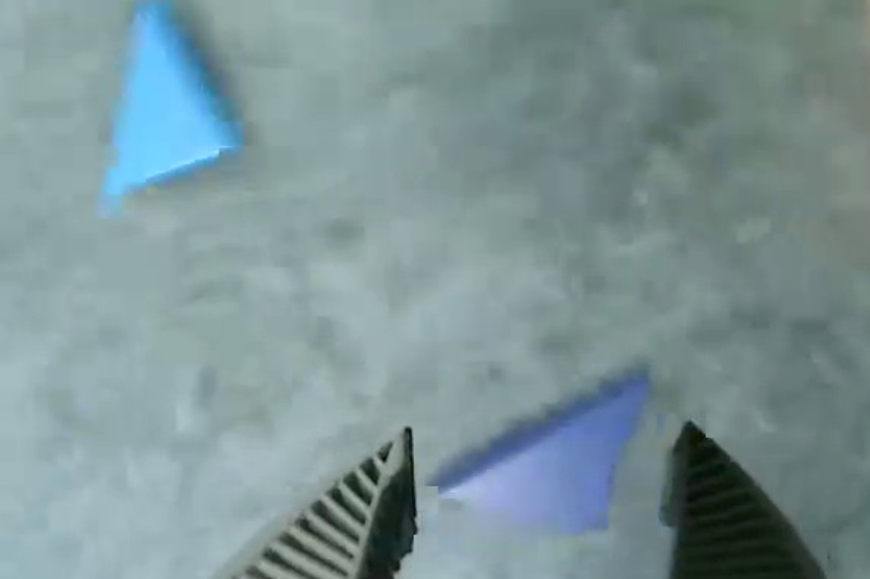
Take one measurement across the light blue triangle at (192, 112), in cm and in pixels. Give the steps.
Actual size ≈ 2.8 cm
Edges: (120, 100), (241, 121)
Size in pixels = √((241 - 120)² + (121 - 100)²) = 123 px
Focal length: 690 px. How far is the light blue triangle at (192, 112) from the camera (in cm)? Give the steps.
Distance = focal length · actual size / size in pixels = 690 · 2.8 / 123 = 15.7 cm
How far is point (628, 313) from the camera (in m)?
0.18
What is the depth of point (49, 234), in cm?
17.4
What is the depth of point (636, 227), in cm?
17.2
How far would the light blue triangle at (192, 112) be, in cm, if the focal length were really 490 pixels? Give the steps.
Distance = focal length · actual size / size in pixels = 490 · 2.8 / 123 = 11.2 cm
